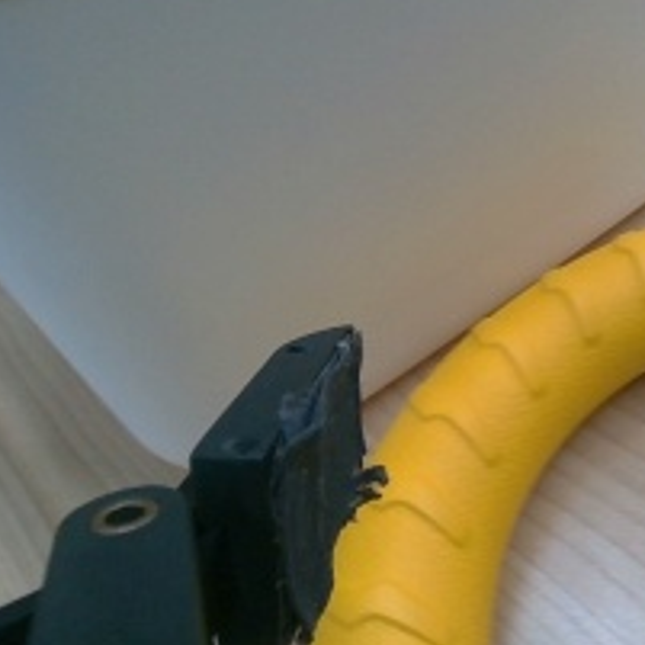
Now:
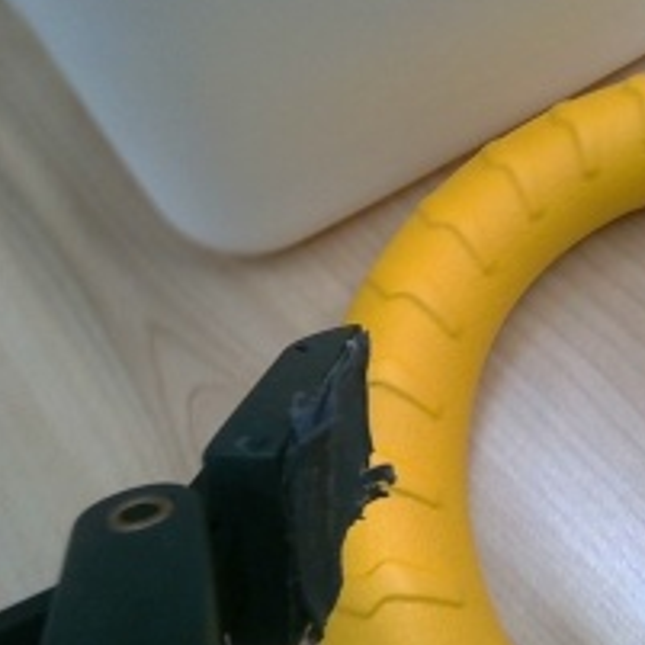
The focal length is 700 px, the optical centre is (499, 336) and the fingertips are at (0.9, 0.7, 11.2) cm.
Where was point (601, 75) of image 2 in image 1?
[588, 240]
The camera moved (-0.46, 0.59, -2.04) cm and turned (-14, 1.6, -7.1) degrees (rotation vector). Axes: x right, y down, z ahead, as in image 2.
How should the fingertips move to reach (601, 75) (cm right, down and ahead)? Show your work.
In image 1: (588, 240)
Lens distortion: small
Corrected for the turn = (588, 240) rotated by (14, -1.6, 7.1) degrees = (596, 69)
Parallax in y = 69 - 75 = -6 px, too small to triangulate
Depth by eye ~ 26.9 cm
Right of the camera = (x - centre x) * depth / focal length = (601 - 499) * 26.9 / 700 = 3.9 cm
Down from the camera = (y - centre y) * depth / focal length = (75 - 336) * 26.9 / 700 = -10.0 cm
Offset = (right, down, depth) - fingertips = (3.9, -10.0, 26.9) - (0.9, 0.7, 11.2) = (3.0, -10.7, 15.7) cm
Between the fingers? no
